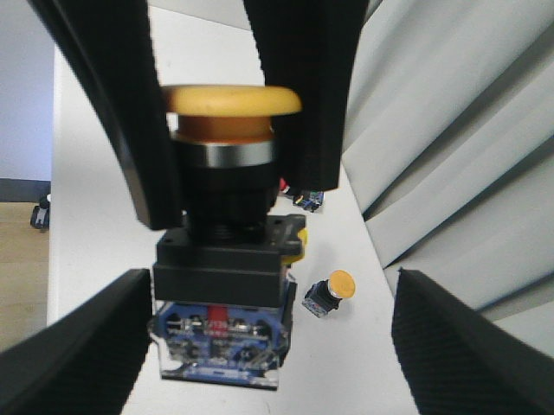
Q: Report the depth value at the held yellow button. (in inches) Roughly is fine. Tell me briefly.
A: The depth of the held yellow button is 4 in.
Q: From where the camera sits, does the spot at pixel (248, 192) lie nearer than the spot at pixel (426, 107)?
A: yes
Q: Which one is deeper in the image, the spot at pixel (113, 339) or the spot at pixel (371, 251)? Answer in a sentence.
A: Out of the spot at pixel (371, 251) and the spot at pixel (113, 339), the one further from the camera is the spot at pixel (371, 251).
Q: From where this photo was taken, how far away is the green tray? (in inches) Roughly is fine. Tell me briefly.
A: There isn't a green tray in this view.
